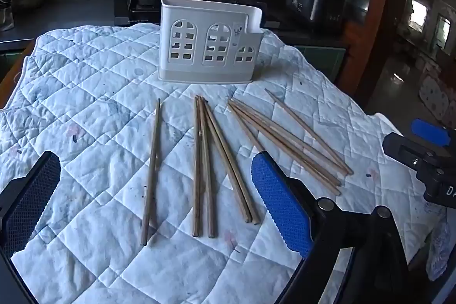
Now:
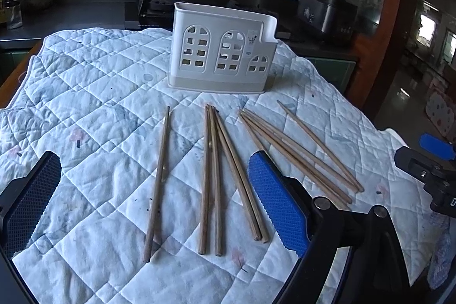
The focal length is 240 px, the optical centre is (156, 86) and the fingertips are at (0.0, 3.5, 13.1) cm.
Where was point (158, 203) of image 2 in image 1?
[152, 190]
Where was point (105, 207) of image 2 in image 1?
[103, 196]
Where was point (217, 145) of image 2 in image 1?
[206, 134]
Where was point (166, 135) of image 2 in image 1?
[157, 126]
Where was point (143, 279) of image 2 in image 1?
[141, 262]
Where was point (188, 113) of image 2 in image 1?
[178, 104]
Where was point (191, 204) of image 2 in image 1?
[183, 190]
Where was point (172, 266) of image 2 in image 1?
[168, 248]
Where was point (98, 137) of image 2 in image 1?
[93, 131]
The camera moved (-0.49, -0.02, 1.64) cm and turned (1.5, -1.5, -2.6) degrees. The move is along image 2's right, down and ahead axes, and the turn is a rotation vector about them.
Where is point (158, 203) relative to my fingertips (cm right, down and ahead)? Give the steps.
In image 1: (152, 190)
Lens distortion: too large to triangulate
Depth by eye: about 22.8 cm
Right of the camera: about 0.2 cm
Down from the camera: about 12.1 cm
Offset = (right, down, depth) - fingertips = (0.2, 12.1, 22.8) - (0.0, 3.5, 13.1) = (0.2, 8.6, 9.7) cm
Would the fingertips close on that exact spot? no
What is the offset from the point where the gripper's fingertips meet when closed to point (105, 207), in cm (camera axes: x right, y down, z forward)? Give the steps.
In image 1: (103, 196)
Lens distortion: too large to triangulate
Depth by eye: about 22.0 cm
Right of the camera: about -5.2 cm
Down from the camera: about 12.5 cm
Offset = (right, down, depth) - fingertips = (-5.2, 12.5, 22.0) - (0.0, 3.5, 13.1) = (-5.2, 9.0, 8.9) cm
Would the fingertips close on that exact spot? no
